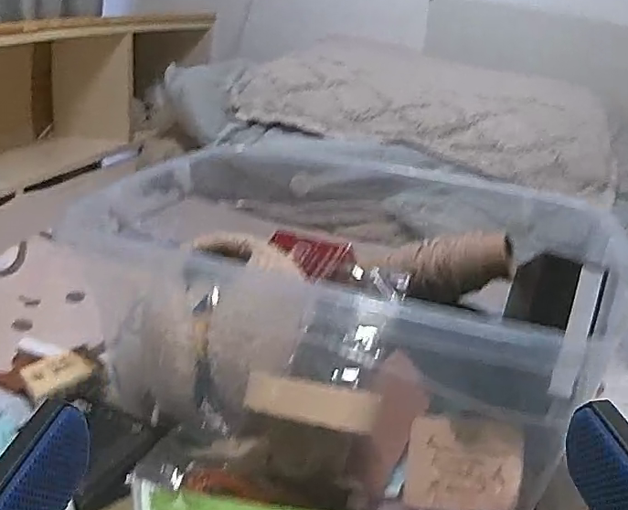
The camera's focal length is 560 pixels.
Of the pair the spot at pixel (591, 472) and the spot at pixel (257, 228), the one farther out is the spot at pixel (257, 228).
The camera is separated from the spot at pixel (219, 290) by 29 centimetres.
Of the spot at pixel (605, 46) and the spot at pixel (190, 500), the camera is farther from the spot at pixel (605, 46).
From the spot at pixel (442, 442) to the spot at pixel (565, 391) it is 8 centimetres.
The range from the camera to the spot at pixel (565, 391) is 32 centimetres.
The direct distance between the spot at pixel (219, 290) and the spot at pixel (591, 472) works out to 23 centimetres.
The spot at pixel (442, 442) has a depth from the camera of 34 centimetres.
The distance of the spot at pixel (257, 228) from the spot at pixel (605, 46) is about 98 centimetres.
